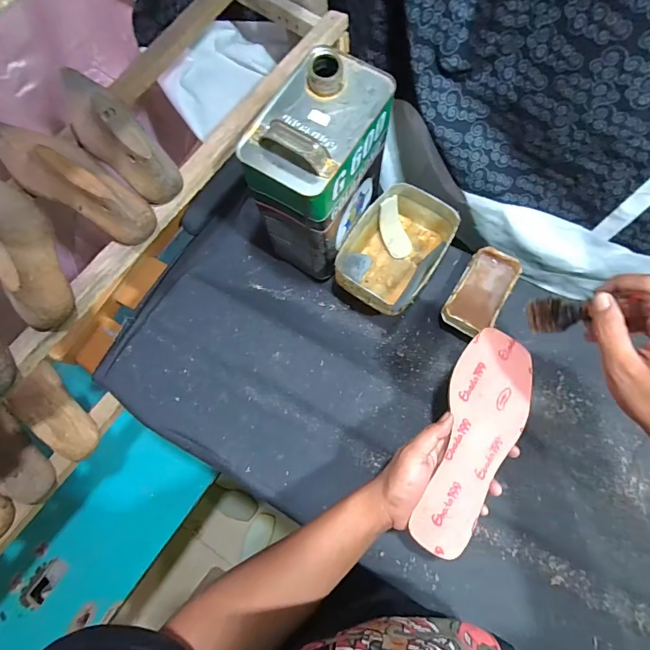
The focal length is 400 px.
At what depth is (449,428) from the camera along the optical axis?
1.412ft

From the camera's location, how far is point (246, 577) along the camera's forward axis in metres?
0.373

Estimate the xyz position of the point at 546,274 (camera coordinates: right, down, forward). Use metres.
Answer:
(0.460, -0.105, 0.825)

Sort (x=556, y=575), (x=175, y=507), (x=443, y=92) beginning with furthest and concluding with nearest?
(x=175, y=507)
(x=443, y=92)
(x=556, y=575)

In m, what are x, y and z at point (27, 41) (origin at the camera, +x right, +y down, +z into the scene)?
(-0.537, -0.512, 0.716)

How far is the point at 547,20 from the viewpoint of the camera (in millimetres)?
475

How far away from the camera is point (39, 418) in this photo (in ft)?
1.763

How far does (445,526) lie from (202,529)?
115.5 cm

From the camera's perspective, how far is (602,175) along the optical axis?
0.579m

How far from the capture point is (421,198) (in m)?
0.592

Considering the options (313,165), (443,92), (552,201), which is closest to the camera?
(313,165)

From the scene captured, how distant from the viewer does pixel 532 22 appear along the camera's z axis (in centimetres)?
48.4

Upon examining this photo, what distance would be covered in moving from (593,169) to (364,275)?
1.196 feet

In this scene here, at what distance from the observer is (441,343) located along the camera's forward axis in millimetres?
603

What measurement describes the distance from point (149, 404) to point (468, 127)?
644mm

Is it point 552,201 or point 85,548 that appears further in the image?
point 85,548

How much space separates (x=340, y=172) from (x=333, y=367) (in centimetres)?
27.4

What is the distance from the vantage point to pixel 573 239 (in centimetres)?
70.4

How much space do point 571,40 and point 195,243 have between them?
0.563 metres

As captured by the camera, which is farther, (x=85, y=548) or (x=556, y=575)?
(x=85, y=548)

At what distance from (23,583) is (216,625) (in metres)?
0.680

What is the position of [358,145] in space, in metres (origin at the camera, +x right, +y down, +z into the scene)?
(0.036, -0.189, 0.417)

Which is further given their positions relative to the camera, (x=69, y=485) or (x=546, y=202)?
(x=69, y=485)
